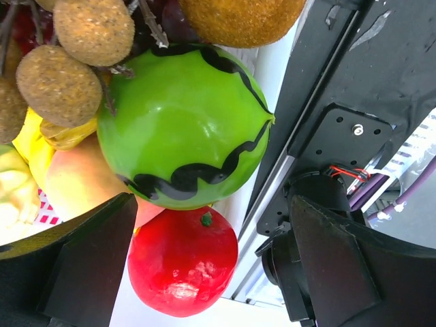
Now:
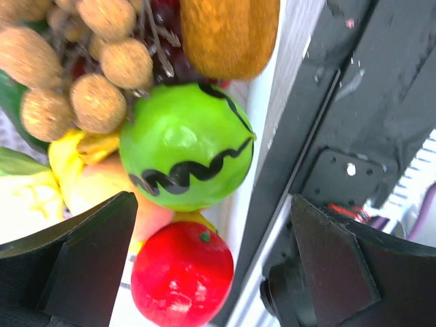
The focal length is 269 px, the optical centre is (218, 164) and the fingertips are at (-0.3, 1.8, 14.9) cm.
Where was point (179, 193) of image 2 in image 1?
[183, 199]
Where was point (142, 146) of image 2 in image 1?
[130, 143]
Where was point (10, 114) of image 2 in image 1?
out of view
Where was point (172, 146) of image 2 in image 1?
[173, 145]
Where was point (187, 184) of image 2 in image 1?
[194, 189]
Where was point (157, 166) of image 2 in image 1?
[153, 170]
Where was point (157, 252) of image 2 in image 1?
[154, 240]
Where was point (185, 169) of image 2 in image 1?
[192, 173]
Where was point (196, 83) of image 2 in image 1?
[198, 50]
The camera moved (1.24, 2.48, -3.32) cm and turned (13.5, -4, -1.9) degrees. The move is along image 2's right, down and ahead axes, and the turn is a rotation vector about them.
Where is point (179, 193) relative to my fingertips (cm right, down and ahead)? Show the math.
Same point in image 1: (183, 199)
Lens distortion: small
Corrected for the turn = (183, 199) rotated by (-13.5, 4, 1.9) degrees = (198, 265)
Parallax in y = 265 - 193 = 72 px
Pixels from centre = 265 - 164 = 101 px
Depth = (focal length × move down - pixels from centre × move ahead) / parallax = (269 × 2.48 - 101 × (-3.32)) / 72 = (667.12 - (-335.32)) / 72 = 1002.44 / 72 = 13.9 cm
Right of the camera = (x - centre x) × depth / focal length = (179 - 218) × 13.9 / 269 = -2.0 cm
Down from the camera = (y - centre y) × depth / focal length = (193 - 164) × 13.9 / 269 = 1.5 cm
Offset = (right, down, depth) - fingertips = (-2.0, 1.5, 13.9) - (-0.3, 1.8, 14.9) = (-1.7, -0.3, -1.0) cm
Would closing now pinch that exact spot? yes
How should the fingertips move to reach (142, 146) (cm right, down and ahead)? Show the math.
Same point in image 1: (130, 143)
Lens distortion: small
Corrected for the turn = (130, 143) rotated by (-13.5, 4, 1.9) degrees = (149, 204)
Parallax in y = 204 - 146 = 58 px
Pixels from centre = 204 - 164 = 40 px
Depth = (focal length × move down - pixels from centre × move ahead) / parallax = (269 × 2.48 - 40 × (-3.32)) / 58 = (667.12 - (-132.8)) / 58 = 799.92 / 58 = 13.8 cm
Right of the camera = (x - centre x) × depth / focal length = (142 - 218) × 13.8 / 269 = -3.9 cm
Down from the camera = (y - centre y) × depth / focal length = (146 - 164) × 13.8 / 269 = -0.9 cm
Offset = (right, down, depth) - fingertips = (-3.9, -0.9, 13.8) - (-0.3, 1.8, 14.9) = (-3.6, -2.7, -1.1) cm
Would closing now pinch that exact spot? no
